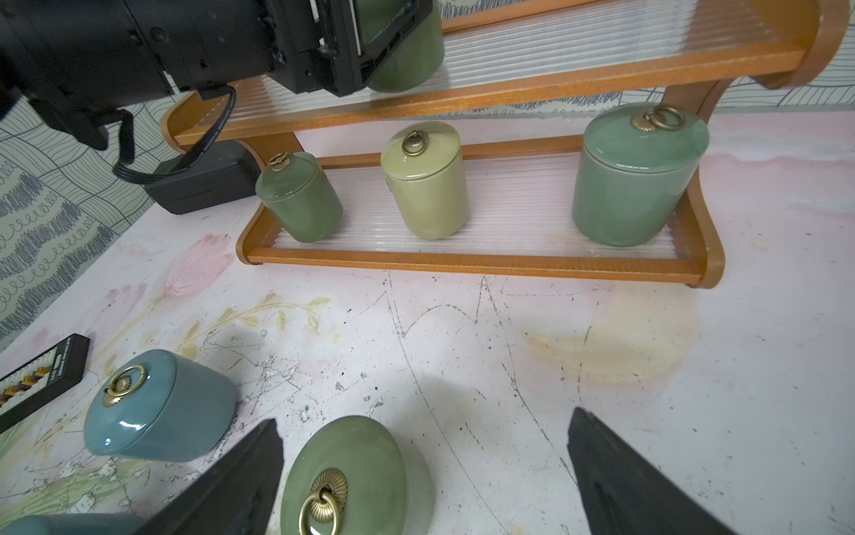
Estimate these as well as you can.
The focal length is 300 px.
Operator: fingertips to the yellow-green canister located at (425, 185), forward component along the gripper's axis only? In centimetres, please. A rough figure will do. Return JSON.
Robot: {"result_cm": 21}
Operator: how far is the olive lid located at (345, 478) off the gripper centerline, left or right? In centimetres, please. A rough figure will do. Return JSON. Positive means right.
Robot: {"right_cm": -4}
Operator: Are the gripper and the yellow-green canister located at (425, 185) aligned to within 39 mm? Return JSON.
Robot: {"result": true}
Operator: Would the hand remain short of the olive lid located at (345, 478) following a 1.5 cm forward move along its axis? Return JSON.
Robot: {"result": true}
